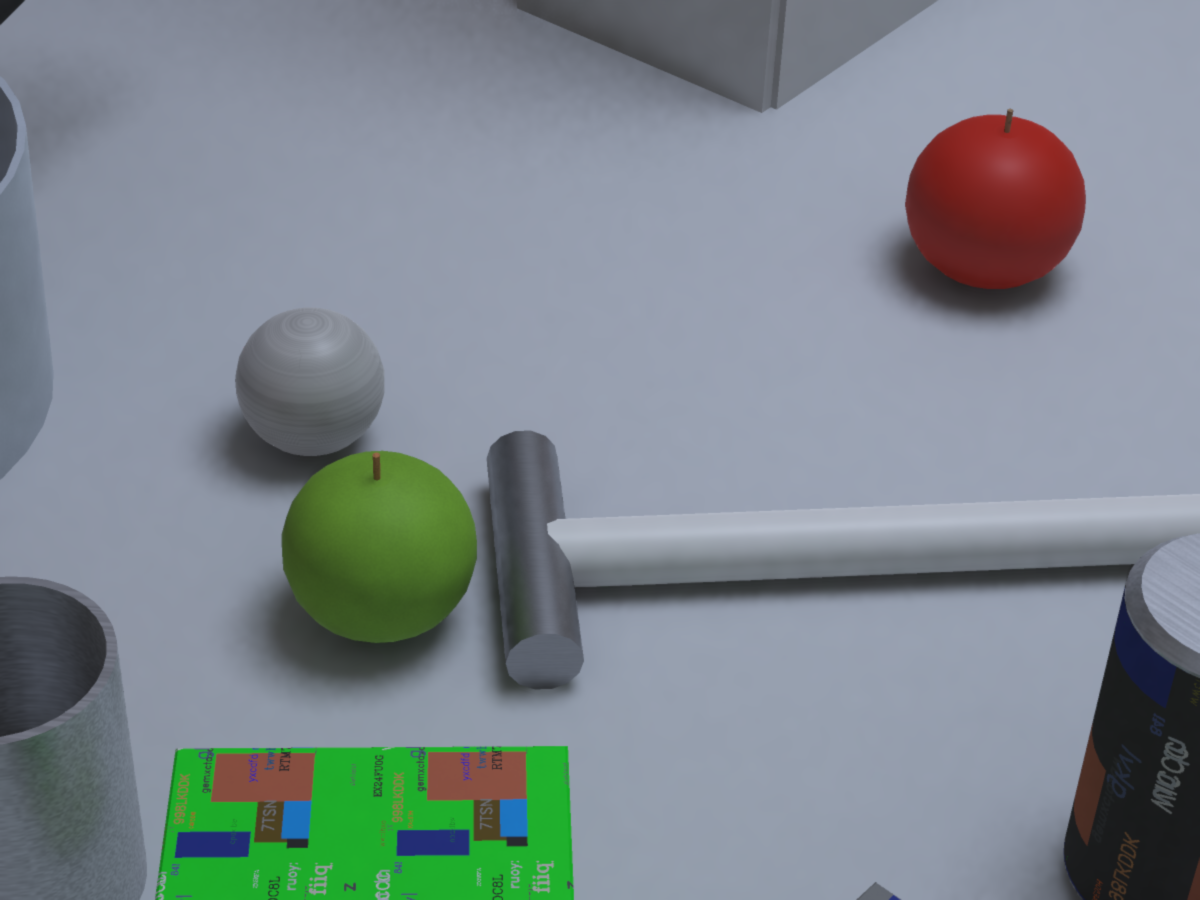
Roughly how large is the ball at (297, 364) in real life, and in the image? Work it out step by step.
True size ≈ 5.5 cm
Opposite edges: (265, 322), (354, 440)
Size in the image = √((354 - 265)² + (440 - 322)²) = 148 px
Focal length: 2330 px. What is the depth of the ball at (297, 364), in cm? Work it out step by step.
Depth = focal length × true size / size in the image = 2330 × 5.5 / 148 = 86.6 cm
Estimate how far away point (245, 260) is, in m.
1.00
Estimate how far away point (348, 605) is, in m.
0.79
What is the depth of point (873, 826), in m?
0.77
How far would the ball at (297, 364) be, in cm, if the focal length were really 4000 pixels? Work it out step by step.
Depth = focal length × true size / size in the image = 4000 × 5.5 / 148 = 148.6 cm
